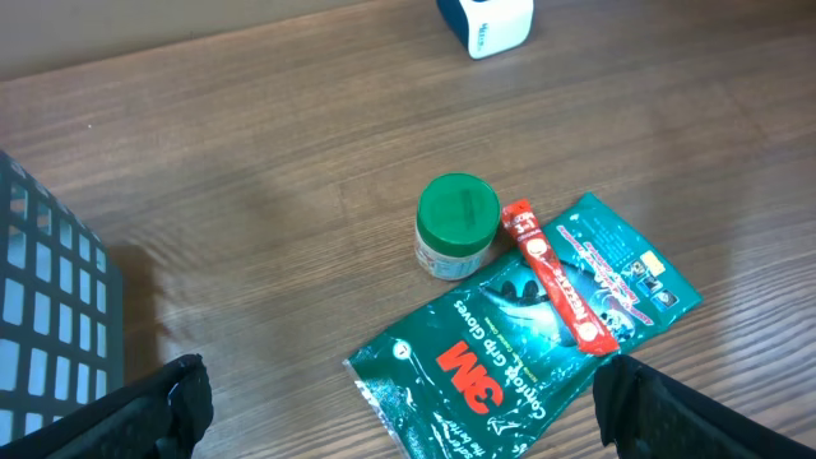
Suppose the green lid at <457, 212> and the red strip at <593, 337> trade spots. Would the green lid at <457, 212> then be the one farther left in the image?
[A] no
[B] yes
A
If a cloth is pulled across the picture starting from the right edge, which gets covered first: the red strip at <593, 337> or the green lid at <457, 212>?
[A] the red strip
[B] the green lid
A
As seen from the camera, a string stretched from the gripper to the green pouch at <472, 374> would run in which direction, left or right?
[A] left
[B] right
B
